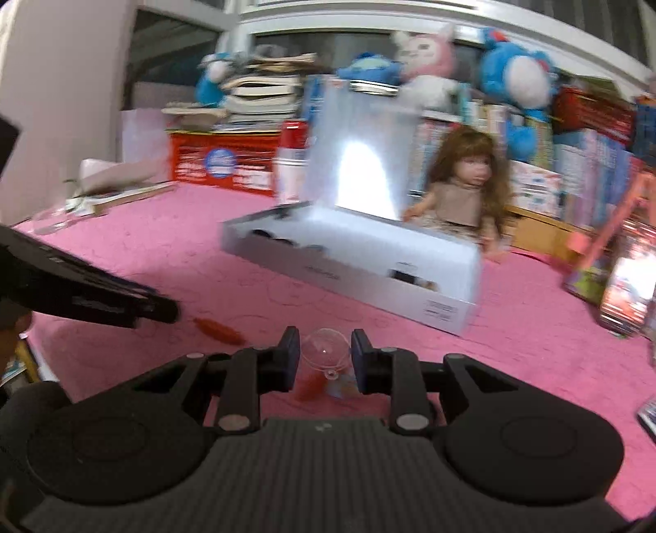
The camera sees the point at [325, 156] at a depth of 60.9 cm.
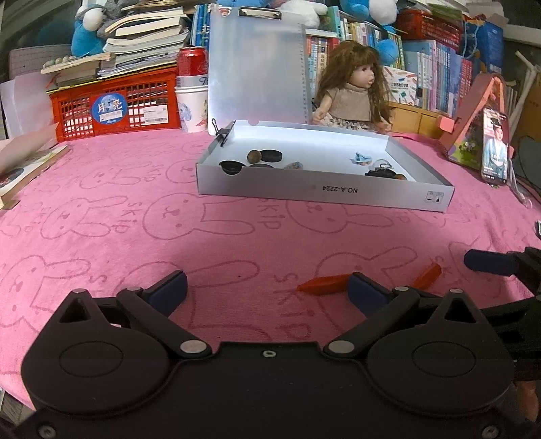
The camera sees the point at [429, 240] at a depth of 21.3 cm.
